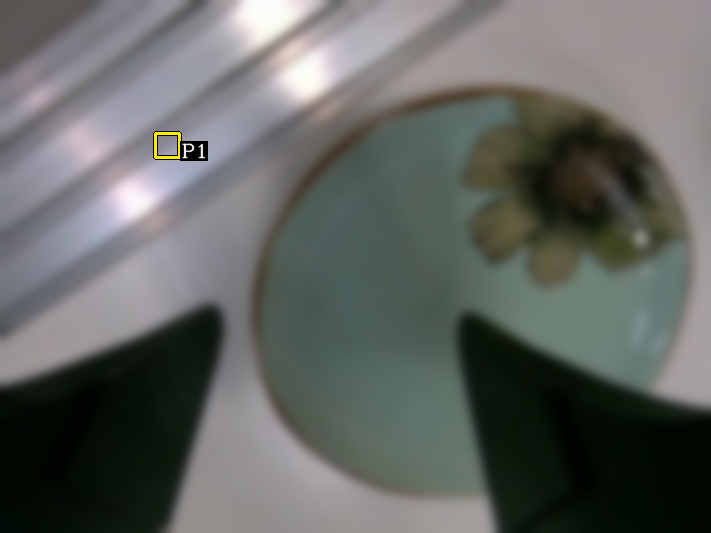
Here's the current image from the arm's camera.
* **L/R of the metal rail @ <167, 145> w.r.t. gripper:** left
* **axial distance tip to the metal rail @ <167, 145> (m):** 0.069
